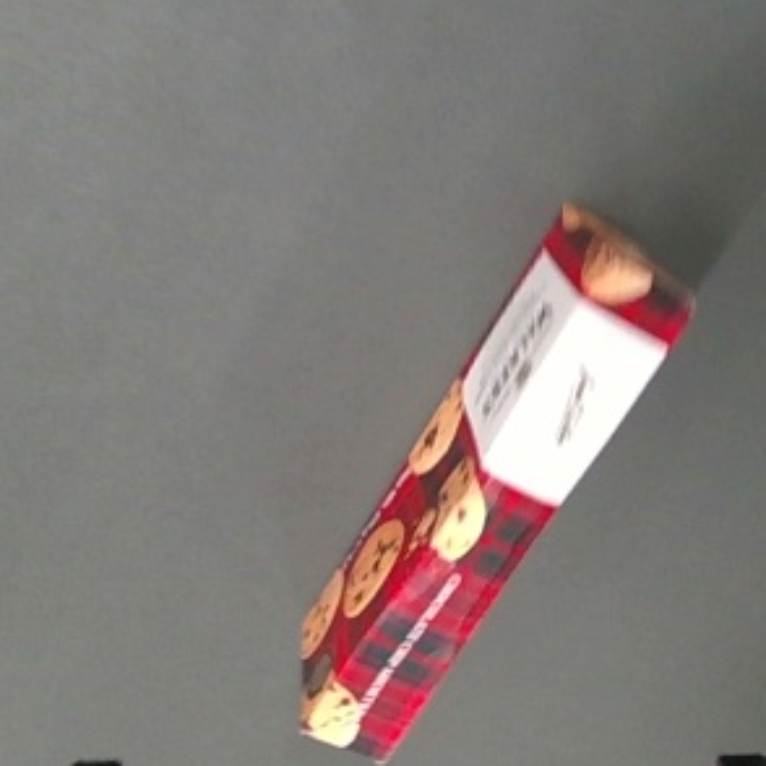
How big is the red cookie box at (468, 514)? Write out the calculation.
Physical size ~ 25.2 cm
Endpoints: (325, 744), (637, 247)
Size in pixels = sqrt((637 - 325)**2 + (744 - 247)**2) = 587 px
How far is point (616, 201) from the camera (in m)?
0.43
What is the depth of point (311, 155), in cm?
41.4
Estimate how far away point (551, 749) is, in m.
0.55
